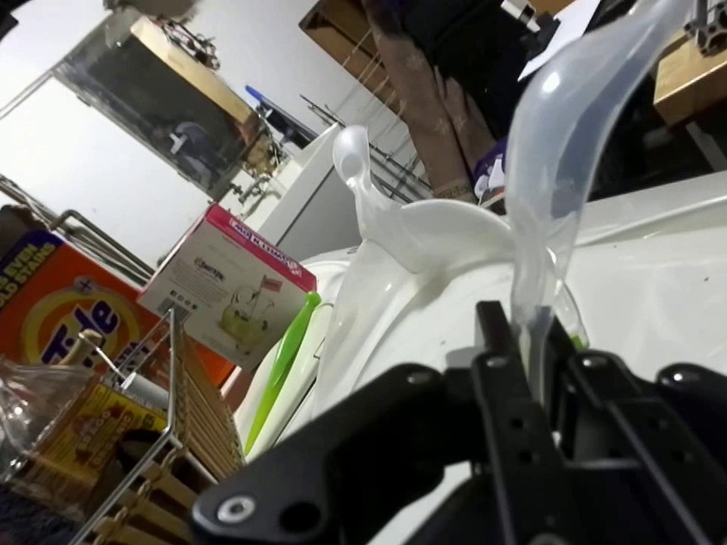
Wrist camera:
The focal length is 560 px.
Farther one, the point at column 17, row 138 or the point at column 577, row 393?
the point at column 17, row 138

is the point at column 625, row 403 behind the point at column 659, row 476 depth-wise
yes

Between the point at column 449, row 215 and the point at column 127, row 244, how much farther out is the latter?
66.8in

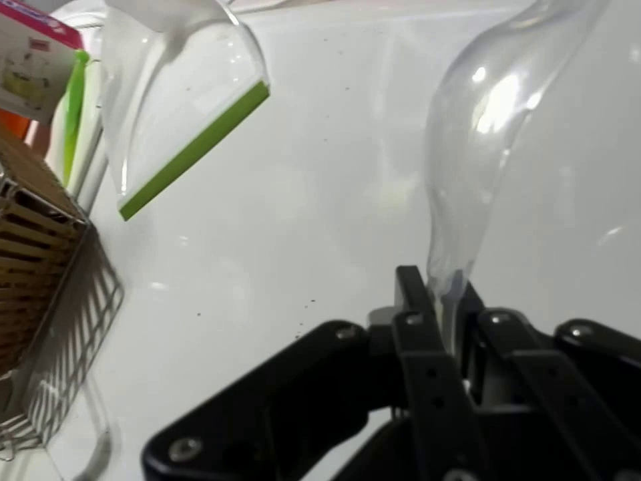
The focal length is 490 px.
Farther one, the point at column 579, row 324 or the point at column 167, row 53?
the point at column 167, row 53

is the point at column 268, row 263 behind the point at column 184, row 280 depth-wise
no

Between the point at column 176, row 331 and the point at column 27, row 159, how much farther out is the latter?
6.8in

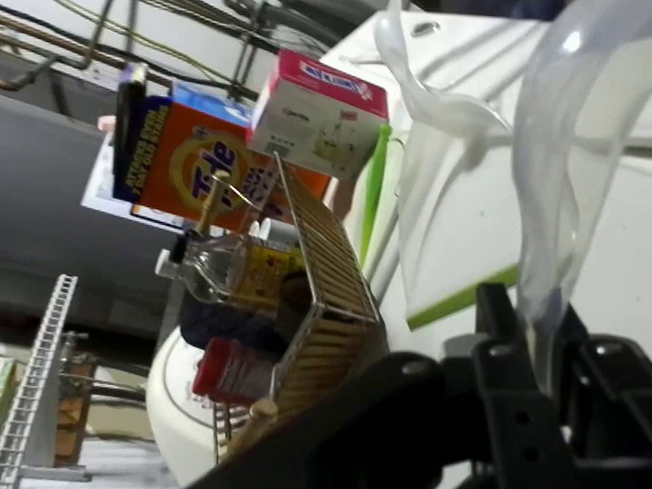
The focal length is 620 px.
Farther one, the point at column 129, row 50 or the point at column 324, row 229?
the point at column 129, row 50

is the point at column 236, row 201 behind the point at column 13, row 328 depth-wise
no

Between the point at column 138, row 318 and the point at column 417, row 3, how much farther out is the latter?
25.2in

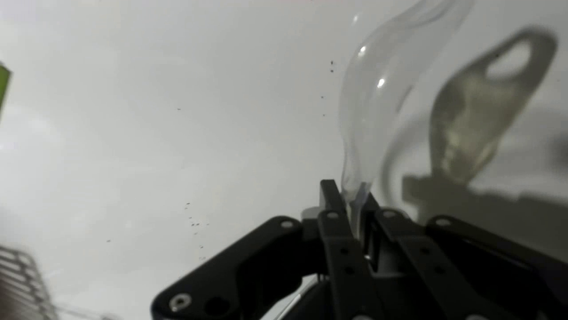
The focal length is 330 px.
Farther one, the point at column 379, row 270 or the point at column 400, row 154?
the point at column 400, row 154

is the point at column 43, row 39 behind the point at column 49, row 168 depth-wise
no

